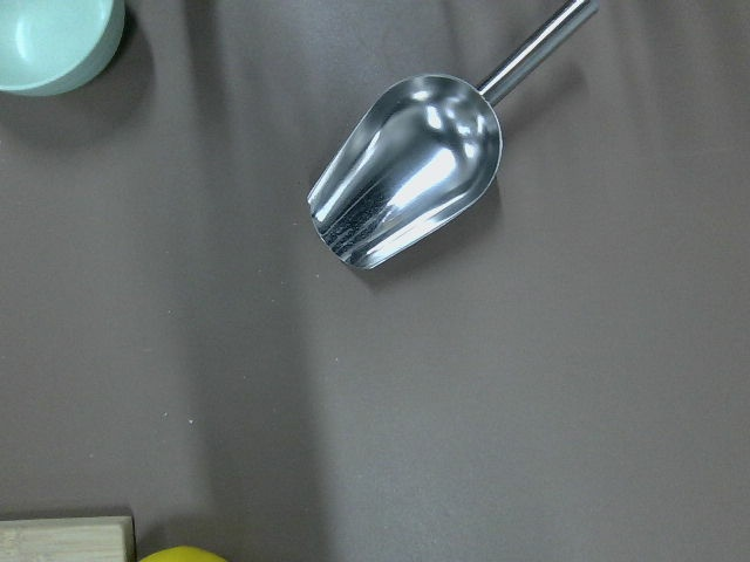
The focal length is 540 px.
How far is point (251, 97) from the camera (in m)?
0.410
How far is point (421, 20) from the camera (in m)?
0.407
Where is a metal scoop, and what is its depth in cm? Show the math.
Position in the image: (417, 160)
Edge pixels: (412, 77), (500, 158)
Apparent size = sqrt((500 - 412)^2 + (158 - 77)^2) = 120 px
True size: about 8.1 cm
Depth = focal length * true size / apparent size = 540 * 8.1 / 120 = 36.5 cm
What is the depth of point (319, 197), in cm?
38.2
